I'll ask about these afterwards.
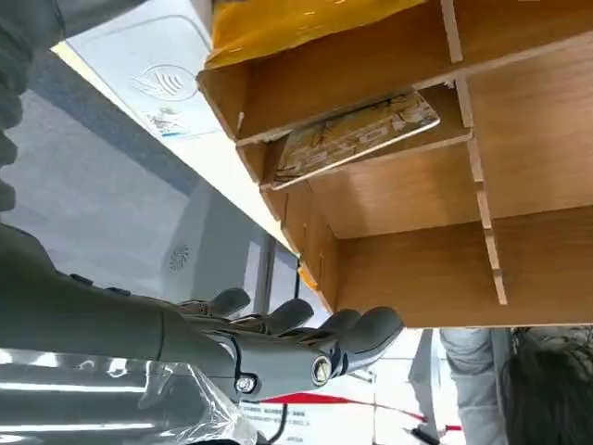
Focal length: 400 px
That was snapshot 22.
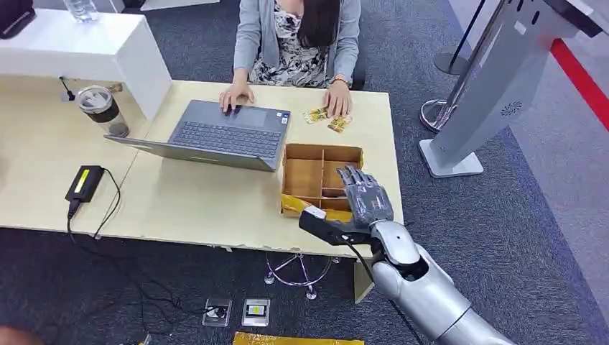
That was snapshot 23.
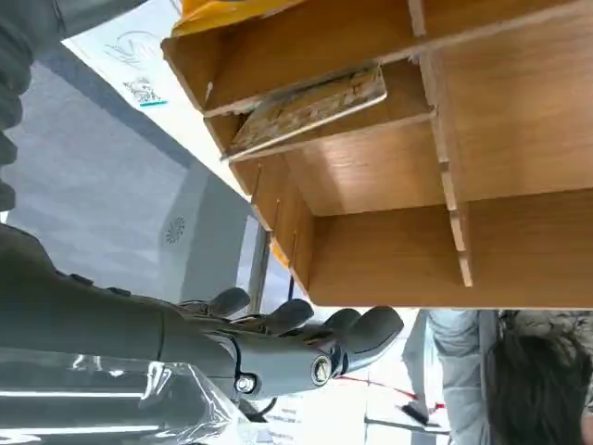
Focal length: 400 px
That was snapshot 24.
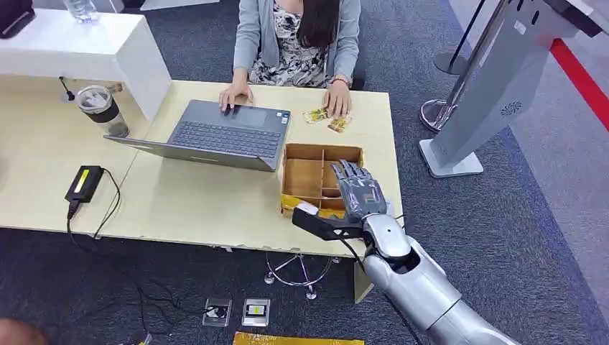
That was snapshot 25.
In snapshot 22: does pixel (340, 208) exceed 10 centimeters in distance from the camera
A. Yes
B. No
A. Yes

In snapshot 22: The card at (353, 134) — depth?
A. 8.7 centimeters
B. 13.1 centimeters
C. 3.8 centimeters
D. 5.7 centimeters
B. 13.1 centimeters

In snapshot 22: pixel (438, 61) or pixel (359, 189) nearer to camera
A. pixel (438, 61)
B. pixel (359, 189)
A. pixel (438, 61)

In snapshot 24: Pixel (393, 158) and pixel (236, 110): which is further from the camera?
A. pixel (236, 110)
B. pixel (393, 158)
B. pixel (393, 158)

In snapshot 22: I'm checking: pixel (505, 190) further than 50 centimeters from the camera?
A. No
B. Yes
A. No

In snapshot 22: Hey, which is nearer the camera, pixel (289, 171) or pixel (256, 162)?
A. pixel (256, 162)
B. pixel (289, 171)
B. pixel (289, 171)

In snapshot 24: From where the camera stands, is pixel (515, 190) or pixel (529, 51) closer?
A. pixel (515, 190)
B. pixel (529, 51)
B. pixel (529, 51)

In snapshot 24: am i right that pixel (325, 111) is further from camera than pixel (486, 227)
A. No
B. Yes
A. No

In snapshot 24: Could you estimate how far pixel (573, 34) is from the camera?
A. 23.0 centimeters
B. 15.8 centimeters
B. 15.8 centimeters

